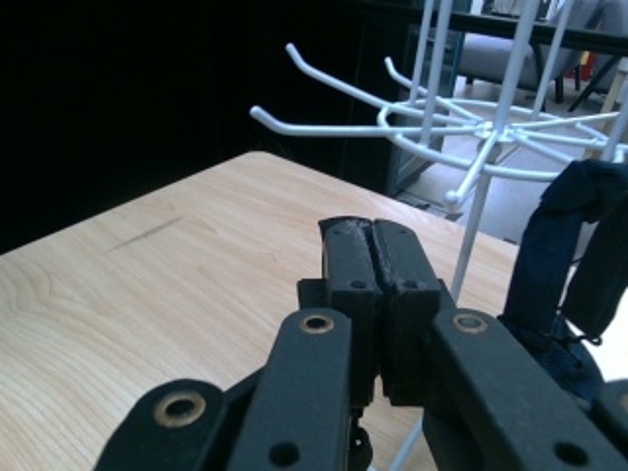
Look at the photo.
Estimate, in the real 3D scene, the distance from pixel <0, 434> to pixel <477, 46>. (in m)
3.071

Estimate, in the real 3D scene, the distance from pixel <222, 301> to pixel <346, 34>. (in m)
1.131

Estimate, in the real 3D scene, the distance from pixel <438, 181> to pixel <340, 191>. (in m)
1.573

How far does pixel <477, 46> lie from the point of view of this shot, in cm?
272.1

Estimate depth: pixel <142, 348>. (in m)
0.333

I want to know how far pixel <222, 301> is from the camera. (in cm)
37.8

